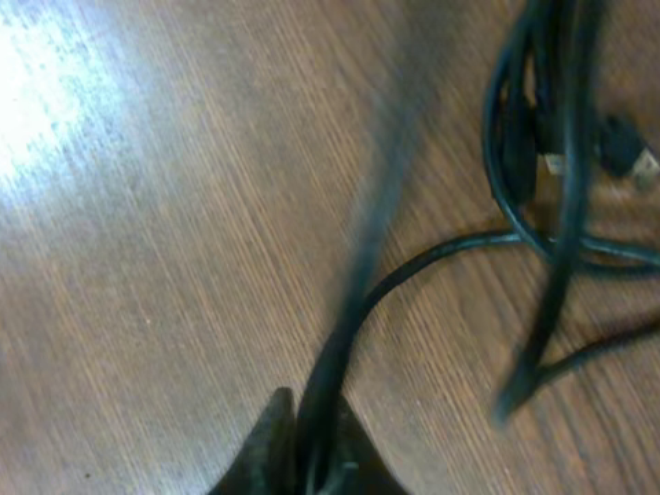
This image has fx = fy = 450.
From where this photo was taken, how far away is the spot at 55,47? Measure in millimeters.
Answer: 214 millimeters
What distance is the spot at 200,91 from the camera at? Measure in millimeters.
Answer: 203 millimeters
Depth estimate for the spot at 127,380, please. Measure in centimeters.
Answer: 20.3 centimeters
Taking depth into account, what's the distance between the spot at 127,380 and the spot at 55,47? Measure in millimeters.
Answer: 167 millimeters
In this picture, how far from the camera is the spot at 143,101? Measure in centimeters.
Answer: 20.7 centimeters
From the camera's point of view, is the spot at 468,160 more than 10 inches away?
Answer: No
